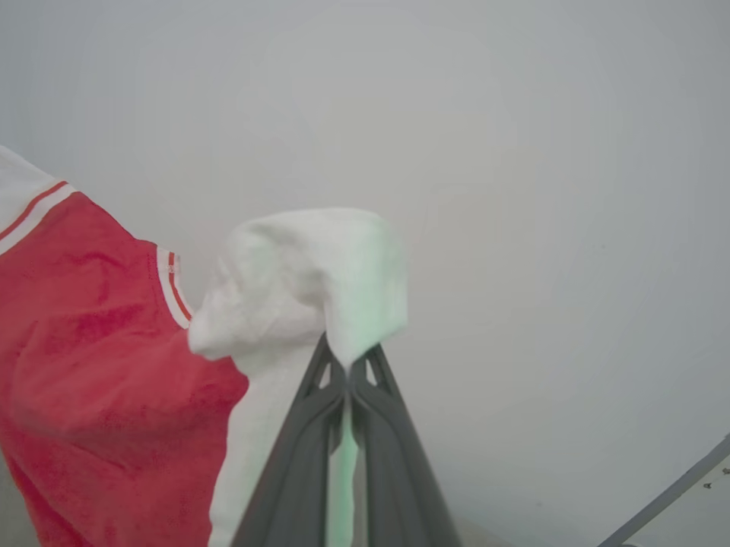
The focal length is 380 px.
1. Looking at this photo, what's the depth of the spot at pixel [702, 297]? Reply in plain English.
The distance from the camera to the spot at pixel [702, 297] is 394 millimeters.
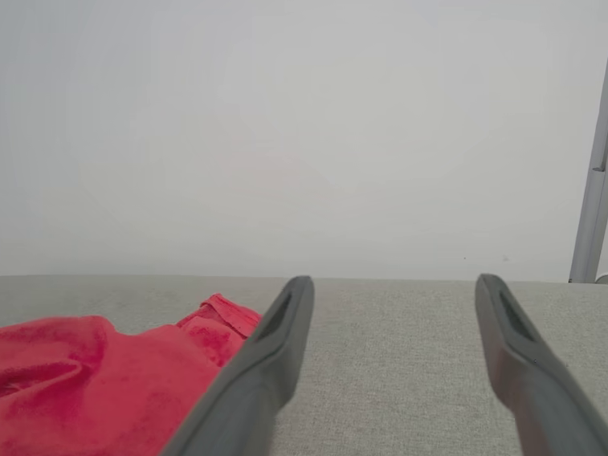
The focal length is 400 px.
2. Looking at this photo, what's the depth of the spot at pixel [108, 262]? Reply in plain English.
The distance from the camera to the spot at pixel [108, 262] is 761 millimeters.
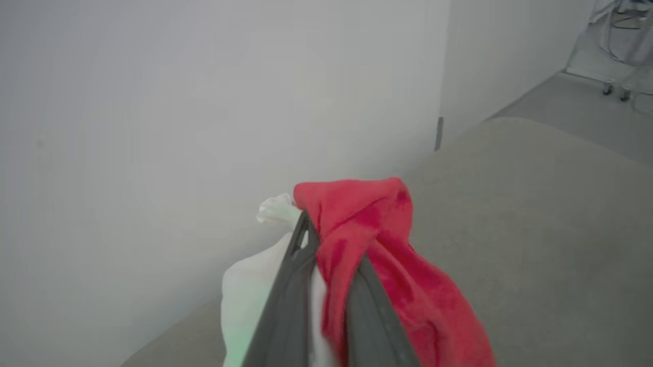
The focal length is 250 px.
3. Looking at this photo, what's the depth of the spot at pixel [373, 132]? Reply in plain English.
The distance from the camera to the spot at pixel [373, 132] is 556 millimeters.
